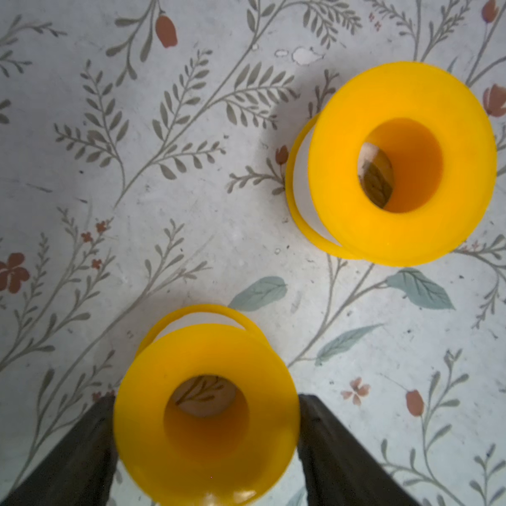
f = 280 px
Tell me the sideways offset of the yellow roll at x=404, y=108 relative to the end effector.
a) 6.0 cm right b) 6.0 cm left
-> a
Let me know the depth of the yellow roll at x=404, y=108.
a) 9.0 cm b) 5.2 cm c) 3.0 cm
-> a
In the camera's picture, would you move the gripper up or down to point at the yellow roll at x=404, y=108?
a) up b) down
-> a
